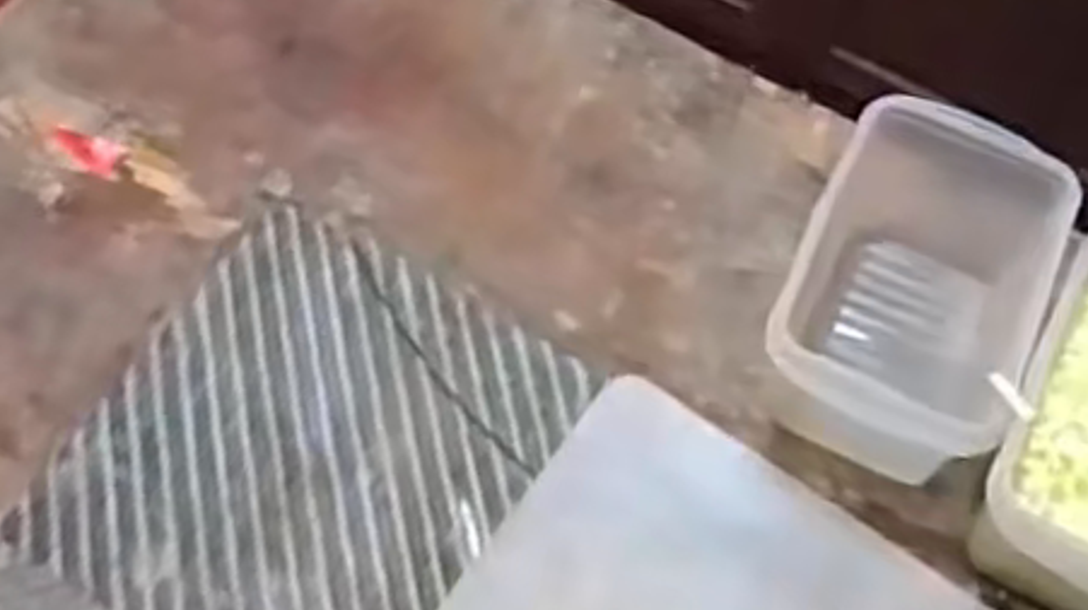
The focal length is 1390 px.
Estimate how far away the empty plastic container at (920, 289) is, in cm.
65.1
